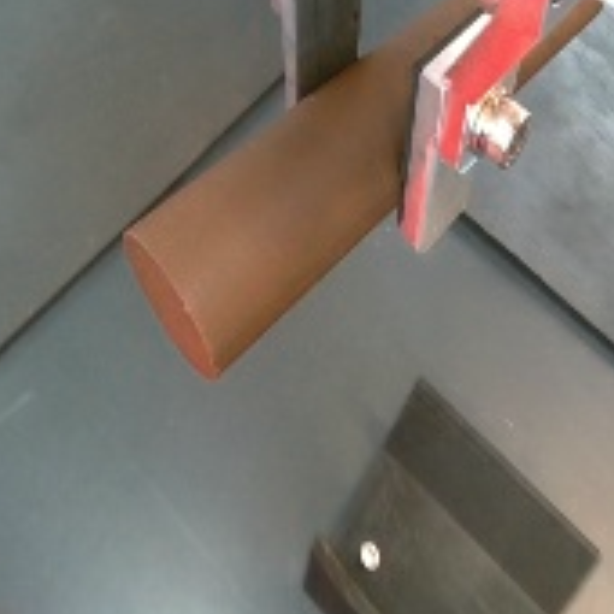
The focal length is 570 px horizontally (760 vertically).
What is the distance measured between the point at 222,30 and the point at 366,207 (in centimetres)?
32.4

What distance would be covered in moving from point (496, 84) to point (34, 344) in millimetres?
332

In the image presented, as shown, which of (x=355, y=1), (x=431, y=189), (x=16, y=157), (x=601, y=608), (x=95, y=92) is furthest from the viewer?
(x=95, y=92)

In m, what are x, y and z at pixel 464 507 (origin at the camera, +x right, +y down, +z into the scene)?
(0.091, 0.087, 0.326)

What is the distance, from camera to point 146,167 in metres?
0.398

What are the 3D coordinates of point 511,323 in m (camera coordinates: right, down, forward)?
(0.144, 0.009, 0.391)

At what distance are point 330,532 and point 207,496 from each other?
7.3 centimetres

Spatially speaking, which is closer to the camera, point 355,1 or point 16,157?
point 355,1

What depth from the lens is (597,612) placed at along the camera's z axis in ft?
1.051

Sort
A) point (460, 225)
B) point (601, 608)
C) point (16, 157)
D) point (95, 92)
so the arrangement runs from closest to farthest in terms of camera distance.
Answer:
point (601, 608) → point (16, 157) → point (95, 92) → point (460, 225)

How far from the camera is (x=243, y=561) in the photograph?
1.057 ft

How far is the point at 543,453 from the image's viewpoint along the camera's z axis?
355 mm

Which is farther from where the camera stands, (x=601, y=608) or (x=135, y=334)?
(x=135, y=334)

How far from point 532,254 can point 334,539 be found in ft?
0.678

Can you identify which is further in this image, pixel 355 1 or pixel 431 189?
pixel 355 1

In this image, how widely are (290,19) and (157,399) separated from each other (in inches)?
9.94

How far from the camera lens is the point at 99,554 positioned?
320 mm

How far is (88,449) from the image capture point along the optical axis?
341 mm

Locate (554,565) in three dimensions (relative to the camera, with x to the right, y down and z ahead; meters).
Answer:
(0.136, 0.106, 0.306)

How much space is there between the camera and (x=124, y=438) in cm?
34.5

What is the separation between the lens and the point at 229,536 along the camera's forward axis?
327mm

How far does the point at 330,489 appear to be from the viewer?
340 millimetres

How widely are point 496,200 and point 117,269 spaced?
0.269 m
